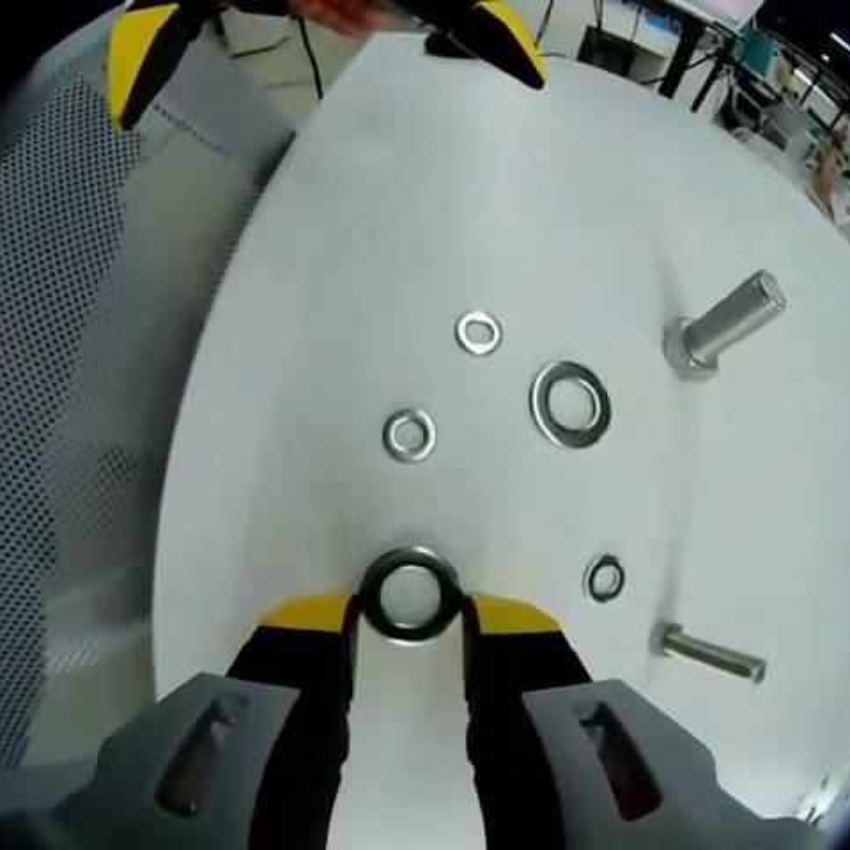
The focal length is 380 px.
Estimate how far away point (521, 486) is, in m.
0.132
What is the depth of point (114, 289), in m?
0.131
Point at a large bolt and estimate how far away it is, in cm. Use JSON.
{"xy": [693, 340], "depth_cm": 12.6}
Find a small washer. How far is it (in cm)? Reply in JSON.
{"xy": [477, 317], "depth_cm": 14.9}
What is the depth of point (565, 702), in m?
0.051
